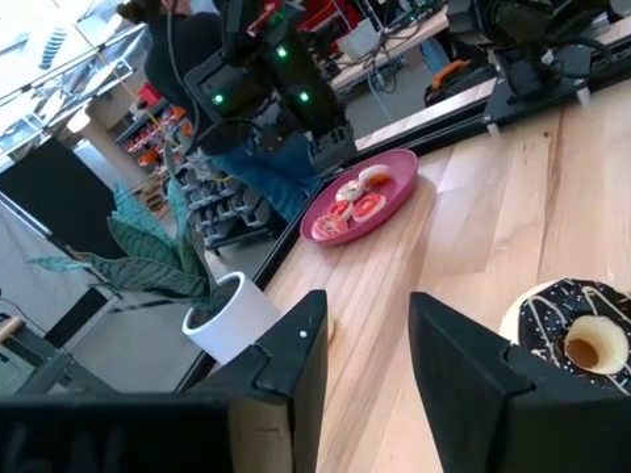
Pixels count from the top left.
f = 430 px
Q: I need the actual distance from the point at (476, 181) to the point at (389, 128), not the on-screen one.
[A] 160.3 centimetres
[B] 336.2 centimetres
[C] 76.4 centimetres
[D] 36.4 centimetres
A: D
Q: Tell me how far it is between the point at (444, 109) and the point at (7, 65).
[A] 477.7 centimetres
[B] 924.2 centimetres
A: A
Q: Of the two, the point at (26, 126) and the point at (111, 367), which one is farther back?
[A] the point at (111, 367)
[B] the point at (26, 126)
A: B
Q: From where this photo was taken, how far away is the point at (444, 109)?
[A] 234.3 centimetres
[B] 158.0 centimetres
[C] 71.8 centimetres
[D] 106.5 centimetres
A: C
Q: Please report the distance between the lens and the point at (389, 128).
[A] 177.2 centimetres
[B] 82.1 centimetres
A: B
